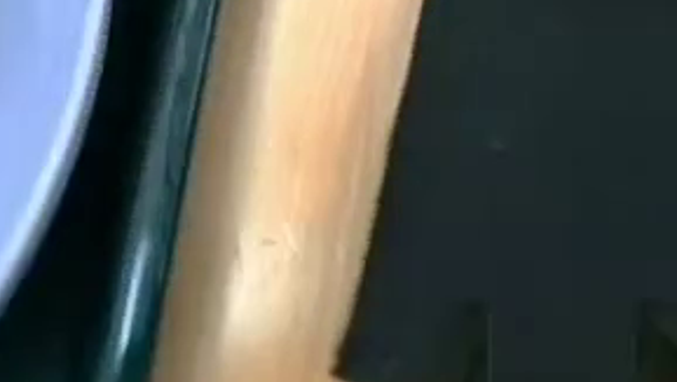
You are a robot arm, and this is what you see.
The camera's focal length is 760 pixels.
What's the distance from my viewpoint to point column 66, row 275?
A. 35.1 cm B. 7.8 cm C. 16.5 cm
C

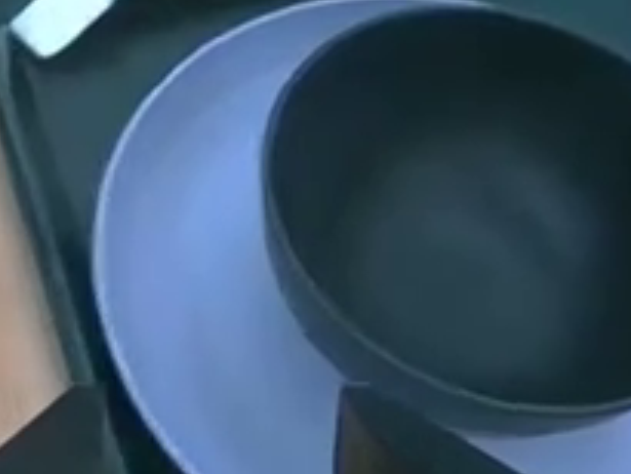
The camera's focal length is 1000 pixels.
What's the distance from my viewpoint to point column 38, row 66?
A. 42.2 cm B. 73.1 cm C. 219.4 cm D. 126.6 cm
A

